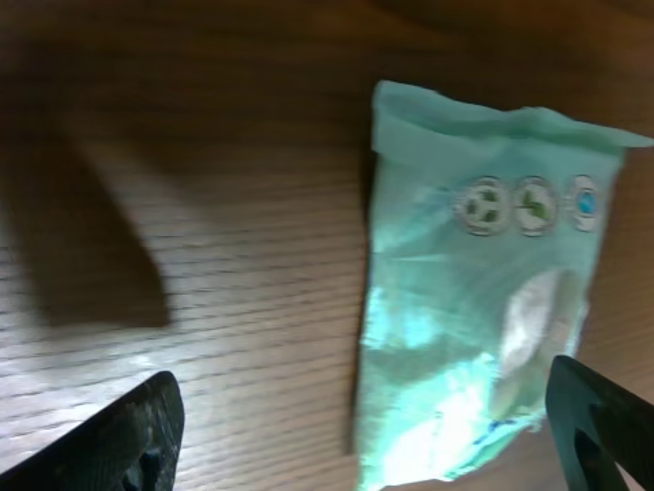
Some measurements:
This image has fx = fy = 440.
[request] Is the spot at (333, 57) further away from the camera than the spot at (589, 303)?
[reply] Nope
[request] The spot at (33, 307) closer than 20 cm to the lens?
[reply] Yep
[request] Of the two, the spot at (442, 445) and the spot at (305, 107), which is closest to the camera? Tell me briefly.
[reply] The closer one is the spot at (305, 107).
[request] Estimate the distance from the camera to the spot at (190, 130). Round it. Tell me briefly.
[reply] Around 10 cm.
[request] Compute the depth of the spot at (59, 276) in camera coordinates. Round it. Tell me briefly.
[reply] 10 cm from the camera.
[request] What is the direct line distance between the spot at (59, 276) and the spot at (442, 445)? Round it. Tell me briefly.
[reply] That's roughly 12 cm.
